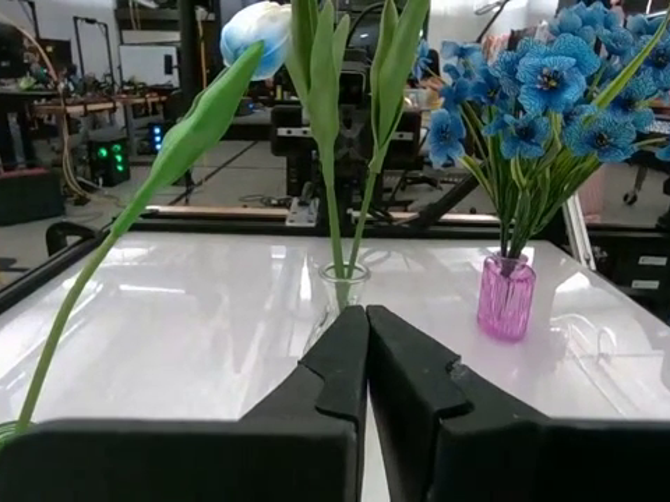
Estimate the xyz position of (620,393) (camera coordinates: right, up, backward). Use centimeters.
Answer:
(24.0, -12.0, -38.2)

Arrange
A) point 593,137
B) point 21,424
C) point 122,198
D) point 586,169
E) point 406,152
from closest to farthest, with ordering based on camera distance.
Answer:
point 21,424 < point 593,137 < point 586,169 < point 406,152 < point 122,198

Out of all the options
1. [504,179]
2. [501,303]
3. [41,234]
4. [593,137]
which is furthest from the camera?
[41,234]

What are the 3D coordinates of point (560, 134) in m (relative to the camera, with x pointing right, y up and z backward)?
(0.144, 0.075, -0.293)

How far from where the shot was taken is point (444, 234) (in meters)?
0.767

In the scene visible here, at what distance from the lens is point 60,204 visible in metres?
3.742

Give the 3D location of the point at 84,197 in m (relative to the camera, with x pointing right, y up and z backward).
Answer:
(-2.370, 0.507, -4.193)

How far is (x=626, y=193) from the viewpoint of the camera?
4864 millimetres

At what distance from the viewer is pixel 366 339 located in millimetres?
86

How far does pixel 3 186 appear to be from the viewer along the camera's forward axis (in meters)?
3.443

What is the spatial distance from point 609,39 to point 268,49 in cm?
23.9

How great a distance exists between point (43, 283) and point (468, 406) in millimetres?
625

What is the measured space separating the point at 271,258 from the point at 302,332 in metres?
0.219

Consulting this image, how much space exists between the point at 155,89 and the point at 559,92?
5590 millimetres

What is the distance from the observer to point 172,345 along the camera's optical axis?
1.432 feet

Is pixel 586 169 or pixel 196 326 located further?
pixel 196 326

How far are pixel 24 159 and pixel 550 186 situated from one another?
4739 millimetres

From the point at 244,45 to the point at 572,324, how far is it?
0.447 m

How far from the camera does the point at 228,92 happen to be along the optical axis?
0.686 ft

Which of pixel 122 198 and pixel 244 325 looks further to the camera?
pixel 122 198

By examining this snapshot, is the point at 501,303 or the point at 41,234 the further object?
the point at 41,234

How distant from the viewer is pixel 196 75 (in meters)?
1.335

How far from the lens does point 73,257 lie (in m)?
0.625
